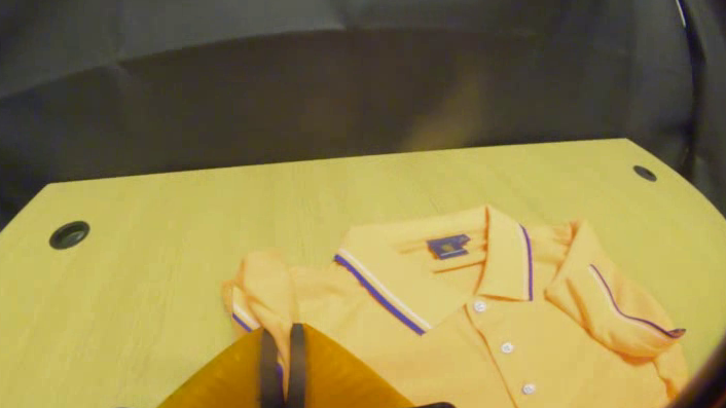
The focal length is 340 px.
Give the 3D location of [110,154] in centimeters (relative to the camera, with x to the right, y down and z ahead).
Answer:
(-37.7, -8.2, 38.4)

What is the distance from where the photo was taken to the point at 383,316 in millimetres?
220

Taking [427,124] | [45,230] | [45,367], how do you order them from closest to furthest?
[45,367]
[45,230]
[427,124]

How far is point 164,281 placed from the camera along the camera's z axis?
228 mm

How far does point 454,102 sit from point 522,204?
0.673 feet

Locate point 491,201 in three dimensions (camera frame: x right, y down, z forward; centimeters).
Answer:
(14.2, -0.1, 34.3)

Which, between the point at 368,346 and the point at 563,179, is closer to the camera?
the point at 368,346

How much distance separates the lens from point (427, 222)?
0.962 feet

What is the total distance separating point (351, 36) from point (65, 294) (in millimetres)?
458

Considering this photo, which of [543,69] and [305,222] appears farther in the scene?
[543,69]

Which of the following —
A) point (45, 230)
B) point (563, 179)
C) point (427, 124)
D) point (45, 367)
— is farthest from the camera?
point (427, 124)

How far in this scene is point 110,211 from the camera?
302 mm

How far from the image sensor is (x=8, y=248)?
0.213 meters

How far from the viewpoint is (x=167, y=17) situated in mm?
301

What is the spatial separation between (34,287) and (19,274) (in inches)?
1.61

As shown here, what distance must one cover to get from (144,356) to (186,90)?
36.5 cm

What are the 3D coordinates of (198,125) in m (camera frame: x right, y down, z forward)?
(-0.220, -0.121, 0.395)

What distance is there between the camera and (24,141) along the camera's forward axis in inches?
12.74

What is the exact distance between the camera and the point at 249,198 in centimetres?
33.8

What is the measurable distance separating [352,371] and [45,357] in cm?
23.7

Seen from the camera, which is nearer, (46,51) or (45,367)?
(45,367)

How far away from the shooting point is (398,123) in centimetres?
45.4

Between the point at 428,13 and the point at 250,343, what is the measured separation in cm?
45.3
